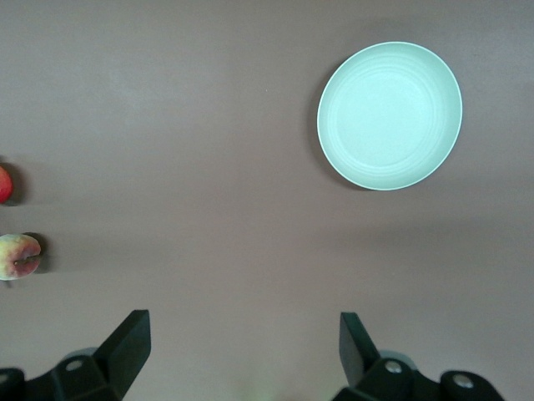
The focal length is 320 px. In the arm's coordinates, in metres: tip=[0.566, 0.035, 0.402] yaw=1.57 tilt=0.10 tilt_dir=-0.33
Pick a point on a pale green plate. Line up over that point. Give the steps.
Pale green plate: at (390, 112)
Spot straight below the gripper: (268, 186)
Gap right in the image: about 0.195 m
Gap up in the image: about 0.120 m
Image right, in the arm's axes = (cos(yaw), sin(yaw)) = (cos(1.57), sin(1.57)) = (0.001, 1.000)
Image up, in the arm's axes = (-sin(yaw), cos(yaw)) = (-1.000, 0.001)
Move = gap right * image right + gap up * image up = 0.195 * (0.001, 1.000) + 0.120 * (-1.000, 0.001) = (-0.120, 0.195) m
Target = tip + move = (0.566, 0.035) + (-0.120, 0.195) = (0.446, 0.230) m
Length of the move = sqrt((-0.120)^2 + 0.195^2) = 0.229 m
Lined up before moving (within 0.02 m)? 0.229 >= 0.02, so no
